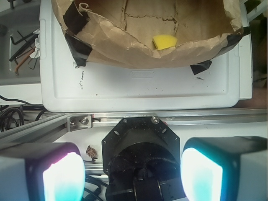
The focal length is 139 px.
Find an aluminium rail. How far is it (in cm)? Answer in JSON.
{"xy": [196, 118], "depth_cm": 28.6}
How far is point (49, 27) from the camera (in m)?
0.271
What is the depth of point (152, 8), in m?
0.278
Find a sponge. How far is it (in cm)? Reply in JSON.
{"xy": [164, 41], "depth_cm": 24.8}
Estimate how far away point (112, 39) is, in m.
0.155
